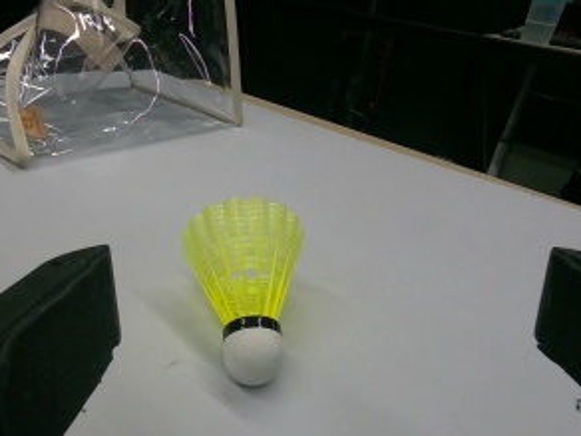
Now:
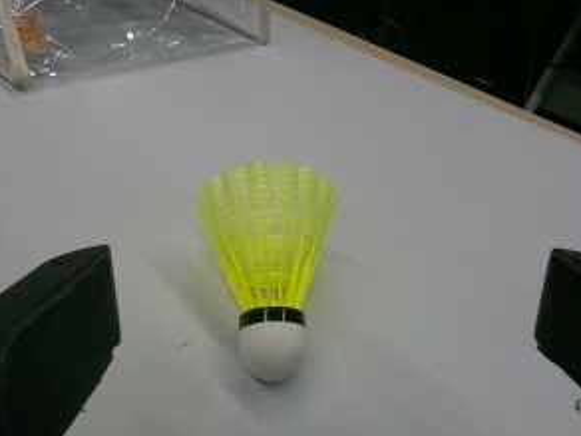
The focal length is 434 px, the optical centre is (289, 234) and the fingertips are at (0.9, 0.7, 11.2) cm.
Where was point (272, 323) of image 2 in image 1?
[251, 329]
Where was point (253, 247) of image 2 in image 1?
[232, 269]
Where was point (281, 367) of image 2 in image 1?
[261, 367]
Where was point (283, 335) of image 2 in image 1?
[261, 339]
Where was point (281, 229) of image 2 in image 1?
[256, 252]
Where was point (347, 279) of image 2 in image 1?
[321, 305]
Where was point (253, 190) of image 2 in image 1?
[230, 221]
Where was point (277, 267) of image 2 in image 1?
[254, 284]
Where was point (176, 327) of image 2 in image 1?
[165, 349]
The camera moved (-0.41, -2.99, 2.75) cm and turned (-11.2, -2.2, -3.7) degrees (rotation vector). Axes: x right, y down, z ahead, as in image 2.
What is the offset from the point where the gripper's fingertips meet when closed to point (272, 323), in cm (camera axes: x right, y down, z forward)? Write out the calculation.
In image 1: (251, 329)
Lens distortion: small
Without the rotation = (251, 329) rotated by (11.2, 2.2, 3.7) degrees = (265, 241)
Disparity in y = 241 − 323 = -82 px
Pixels from centre = 241 − 234 = 7 px
Depth = (focal length × move down − pixels from centre × move ahead) ÷ disparity = (434 × (-2.99) − 7 × 2.75) ÷ (-82) = (-1297.66 − 19.25) ÷ (-82) = -1316.91 ÷ (-82) = 16.1 cm
Right of the camera = (x − centre x) × depth ÷ focal length = (272 − 289) × 16.1 ÷ 434 = -0.6 cm
Down from the camera = (y − centre y) × depth ÷ focal length = (323 − 234) × 16.1 ÷ 434 = 3.3 cm
From the fingertips = (right, down, depth) − fingertips = (-0.6, 3.3, 16.1) − (0.9, 0.7, 11.2) = (-1.5, 2.6, 4.9) cm
Would closing now pinch that exact spot? no
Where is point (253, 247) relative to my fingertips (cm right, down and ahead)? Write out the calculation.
In image 1: (232, 269)
Lens distortion: small
Without the rotation = (232, 269) rotated by (11.2, 2.2, 3.7) degrees = (249, 181)
Disparity in y = 181 − 247 = -66 px
Pixels from centre = 181 − 234 = -53 px
Depth = (focal length × move down − pixels from centre × move ahead) ÷ disparity = (434 × (-2.99) − (-53) × 2.75) ÷ (-66) = (-1297.66 − (-145.75)) ÷ (-66) = -1151.91 ÷ (-66) = 17.5 cm
Right of the camera = (x − centre x) × depth ÷ focal length = (253 − 289) × 17.5 ÷ 434 = -1.5 cm
Down from the camera = (y − centre y) × depth ÷ focal length = (247 − 234) × 17.5 ÷ 434 = 0.5 cm
From the fingertips = (right, down, depth) − fingertips = (-1.5, 0.5, 17.5) − (0.9, 0.7, 11.2) = (-2.4, -0.2, 6.3) cm
Would closing now pinch that exact spot? no
